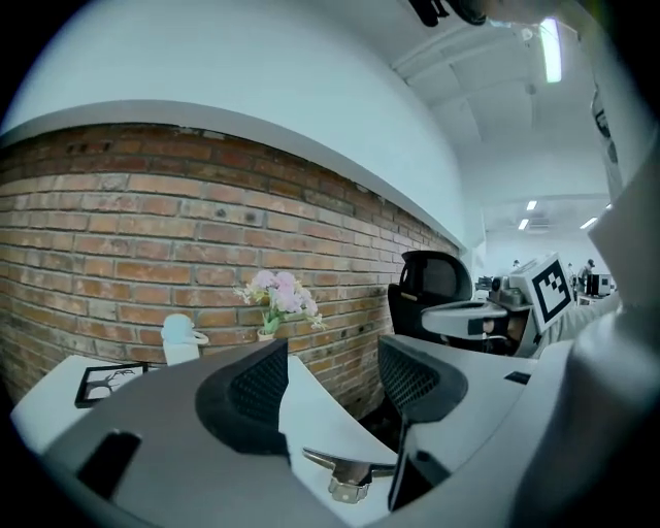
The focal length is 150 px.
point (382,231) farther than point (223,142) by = 421 mm
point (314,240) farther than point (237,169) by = 162 mm
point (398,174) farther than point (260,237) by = 175 mm
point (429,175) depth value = 843 mm
